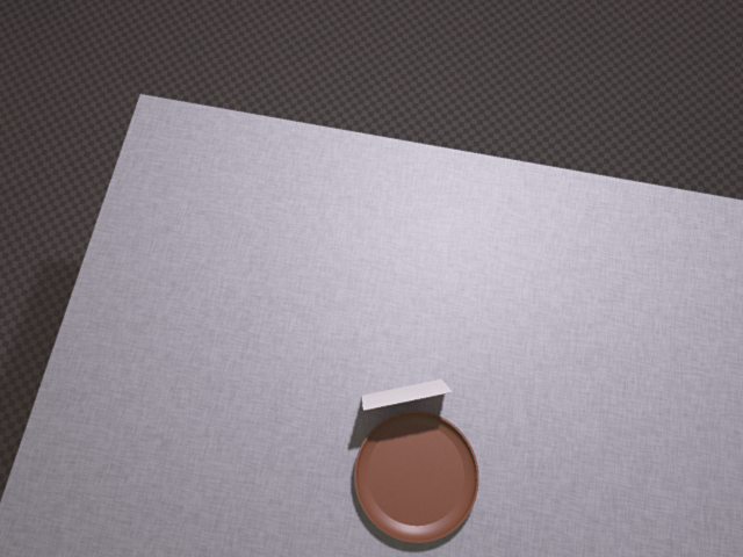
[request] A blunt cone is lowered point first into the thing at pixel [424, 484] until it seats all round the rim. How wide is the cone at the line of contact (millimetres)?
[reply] 139
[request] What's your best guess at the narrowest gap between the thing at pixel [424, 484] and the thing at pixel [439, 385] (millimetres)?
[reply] 11
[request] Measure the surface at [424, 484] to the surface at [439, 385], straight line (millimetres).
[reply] 117
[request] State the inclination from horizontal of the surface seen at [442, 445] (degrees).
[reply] 0
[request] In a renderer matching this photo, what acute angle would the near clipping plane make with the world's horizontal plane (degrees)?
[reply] 14
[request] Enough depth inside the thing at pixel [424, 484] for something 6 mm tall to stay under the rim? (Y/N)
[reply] Y
